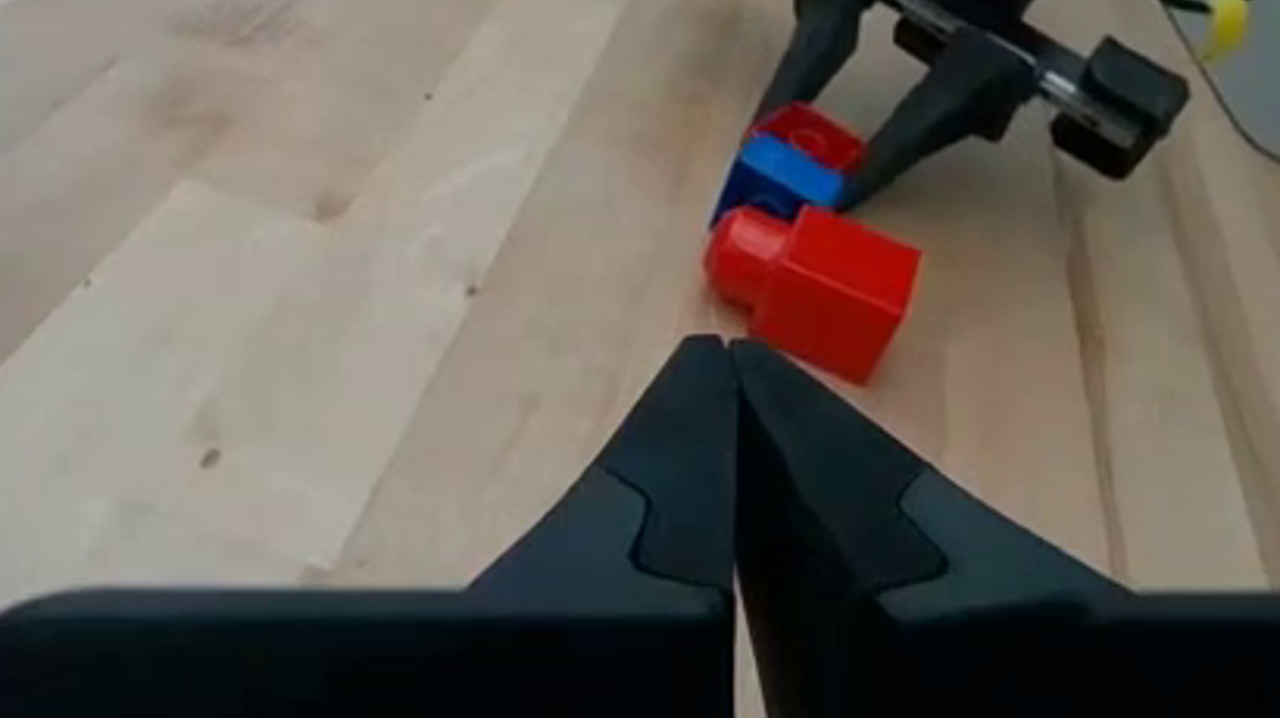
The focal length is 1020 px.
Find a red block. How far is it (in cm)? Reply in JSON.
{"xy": [816, 273], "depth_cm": 27.8}
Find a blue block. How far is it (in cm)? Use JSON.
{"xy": [782, 182], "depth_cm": 30.9}
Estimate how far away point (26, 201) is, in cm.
27.4
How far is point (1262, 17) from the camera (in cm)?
46.5
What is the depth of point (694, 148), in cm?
36.3
